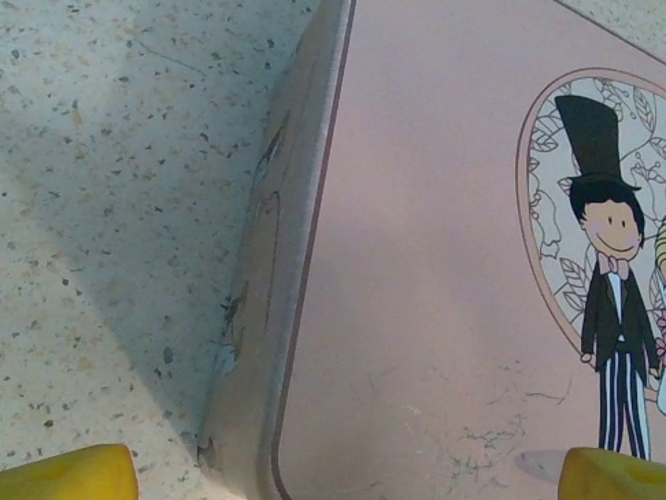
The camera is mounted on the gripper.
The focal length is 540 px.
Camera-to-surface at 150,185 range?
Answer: 19.9cm
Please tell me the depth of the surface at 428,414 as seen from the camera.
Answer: 12.0cm
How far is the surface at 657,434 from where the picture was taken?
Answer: 14.9cm
